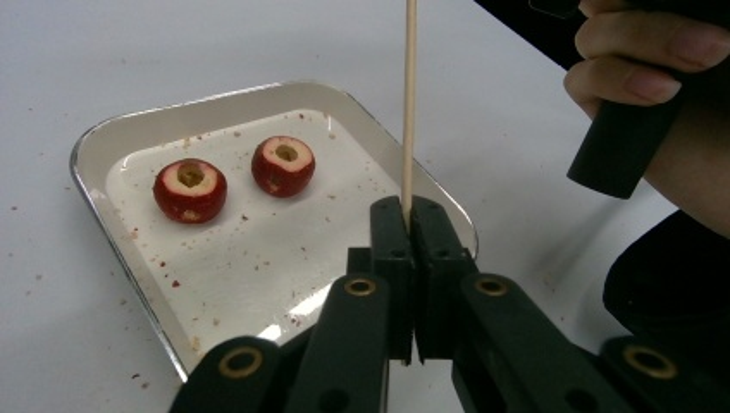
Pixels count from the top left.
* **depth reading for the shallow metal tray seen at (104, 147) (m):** 0.165
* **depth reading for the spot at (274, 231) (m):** 0.177
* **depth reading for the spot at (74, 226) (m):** 0.152
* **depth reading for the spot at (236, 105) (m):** 0.206
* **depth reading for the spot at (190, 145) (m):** 0.193
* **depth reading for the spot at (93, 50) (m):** 0.216
